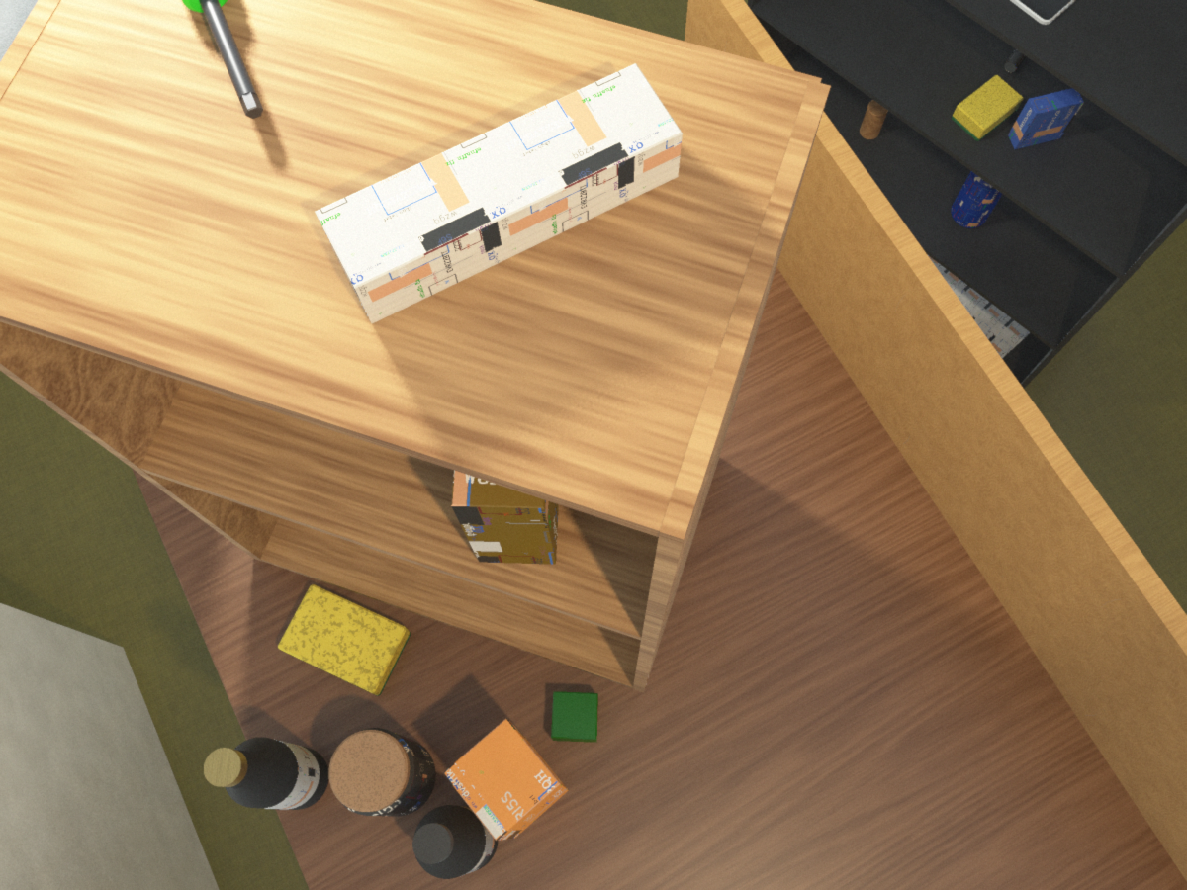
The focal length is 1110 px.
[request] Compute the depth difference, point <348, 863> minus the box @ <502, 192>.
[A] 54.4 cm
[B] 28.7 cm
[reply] A
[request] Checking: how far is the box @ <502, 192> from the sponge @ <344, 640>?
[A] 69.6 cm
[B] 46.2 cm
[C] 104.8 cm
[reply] A
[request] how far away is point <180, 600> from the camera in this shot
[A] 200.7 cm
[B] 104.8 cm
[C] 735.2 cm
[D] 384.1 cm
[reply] A
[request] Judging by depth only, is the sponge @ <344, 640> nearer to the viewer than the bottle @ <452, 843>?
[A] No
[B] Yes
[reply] A
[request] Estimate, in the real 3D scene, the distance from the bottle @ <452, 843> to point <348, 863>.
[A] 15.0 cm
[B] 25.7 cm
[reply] B
